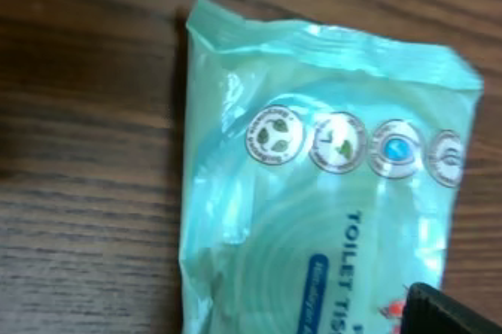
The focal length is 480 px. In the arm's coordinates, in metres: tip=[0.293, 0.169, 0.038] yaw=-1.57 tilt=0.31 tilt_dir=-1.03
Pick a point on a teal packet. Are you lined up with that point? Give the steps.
Teal packet: at (332, 106)
Spot straight below the gripper: (153, 218)
Error right in the image ~ 0.040 m
Error up in the image ~ 0.034 m
Image right, in the arm's axes = (cos(yaw), sin(yaw)) = (cos(-1.57), sin(-1.57)) = (0.001, -1.000)
Image up, in the arm's axes = (-sin(yaw), cos(yaw)) = (1.000, 0.001)
Move = error right * image right + error up * image up = 0.040 * (0.001, -1.000) + 0.034 * (1.000, 0.001) = (0.034, -0.040) m
Target = tip + move = (0.293, 0.169) + (0.034, -0.040) = (0.327, 0.129) m
Length of the move = sqrt(0.034**2 + (-0.040)**2) = 0.052 m
Lined up (within 0.02 m)? 0.052 >= 0.02, so no
